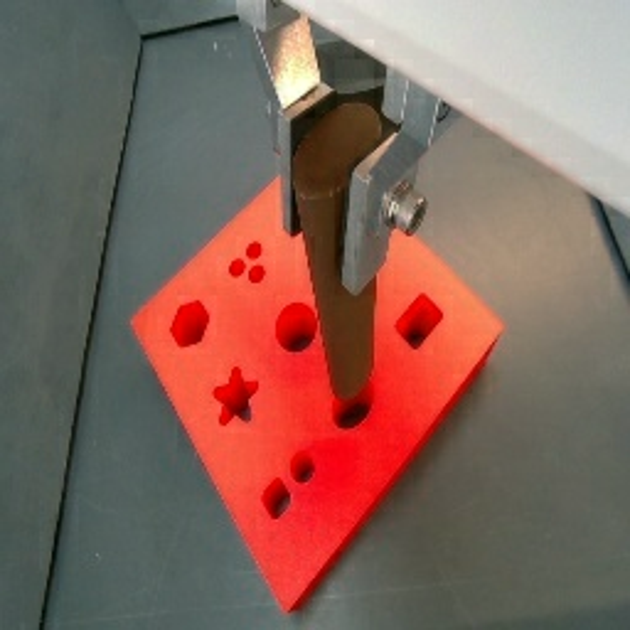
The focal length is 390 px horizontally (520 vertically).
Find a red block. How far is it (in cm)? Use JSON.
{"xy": [232, 340], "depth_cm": 32.8}
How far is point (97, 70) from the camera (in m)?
0.51
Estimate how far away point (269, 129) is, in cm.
48.5
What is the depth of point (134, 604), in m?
0.31
